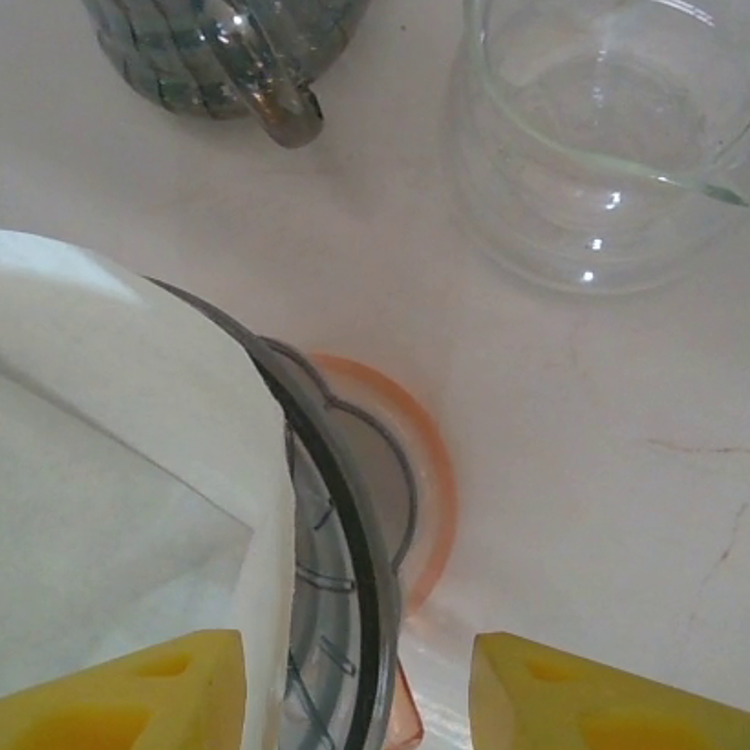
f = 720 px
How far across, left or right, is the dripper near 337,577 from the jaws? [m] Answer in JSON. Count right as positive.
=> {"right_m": -0.003}
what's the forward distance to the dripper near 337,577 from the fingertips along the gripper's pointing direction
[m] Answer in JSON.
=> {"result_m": 0.012}
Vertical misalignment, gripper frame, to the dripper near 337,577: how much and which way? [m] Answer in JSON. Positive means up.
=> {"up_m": 0.005}
